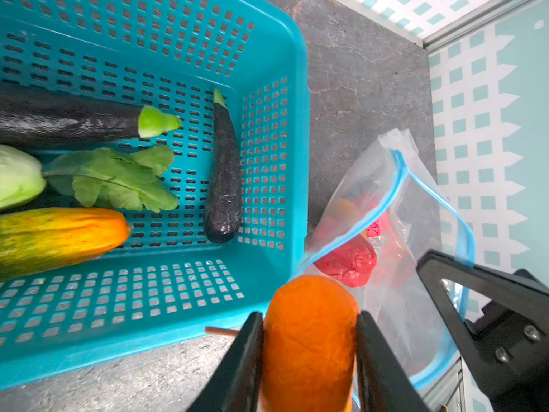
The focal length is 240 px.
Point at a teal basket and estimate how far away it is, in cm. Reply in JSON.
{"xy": [129, 42], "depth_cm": 23.1}
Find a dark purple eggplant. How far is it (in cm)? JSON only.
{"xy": [224, 195], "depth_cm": 25.4}
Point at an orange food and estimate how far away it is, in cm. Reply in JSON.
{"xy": [308, 355], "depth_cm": 7.3}
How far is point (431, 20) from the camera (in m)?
0.57
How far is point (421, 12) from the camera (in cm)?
53.7
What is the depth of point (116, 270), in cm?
21.2
